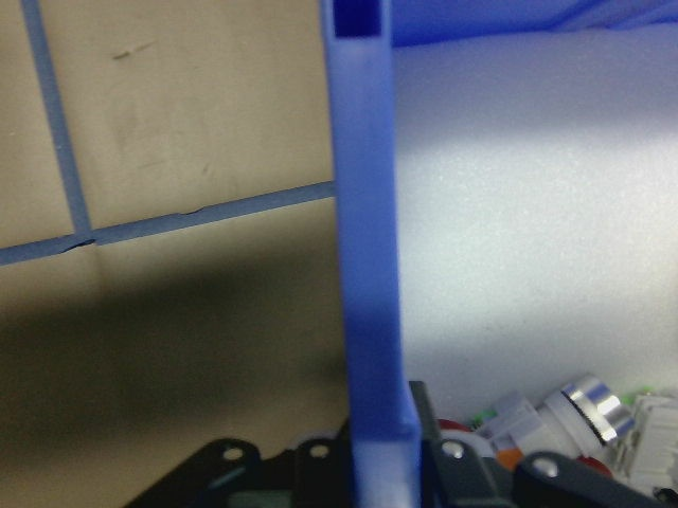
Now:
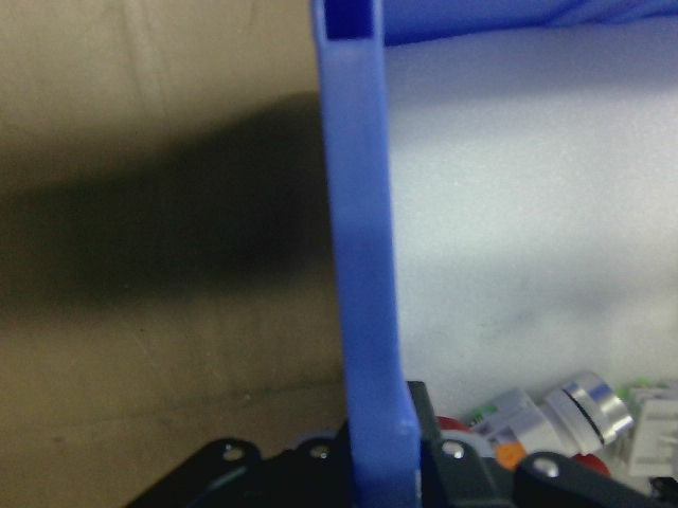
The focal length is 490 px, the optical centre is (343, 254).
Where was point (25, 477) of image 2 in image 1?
out of view
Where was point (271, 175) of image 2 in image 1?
hidden
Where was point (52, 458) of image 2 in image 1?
out of view
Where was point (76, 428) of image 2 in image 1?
out of view
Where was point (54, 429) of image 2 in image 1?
out of view
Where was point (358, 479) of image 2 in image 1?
moved
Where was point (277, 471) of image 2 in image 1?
on the gripper
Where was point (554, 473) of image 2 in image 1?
on the gripper
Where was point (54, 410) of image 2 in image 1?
out of view
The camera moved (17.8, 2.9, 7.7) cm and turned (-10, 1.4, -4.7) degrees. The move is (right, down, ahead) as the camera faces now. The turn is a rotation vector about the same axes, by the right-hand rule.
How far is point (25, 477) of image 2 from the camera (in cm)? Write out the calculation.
In image 1: out of view, so can't triangulate
Estimated depth ≈ 27.7 cm
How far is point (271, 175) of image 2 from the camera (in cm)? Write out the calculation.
In image 1: hidden, so can't triangulate
Estimated depth ≈ 25.7 cm
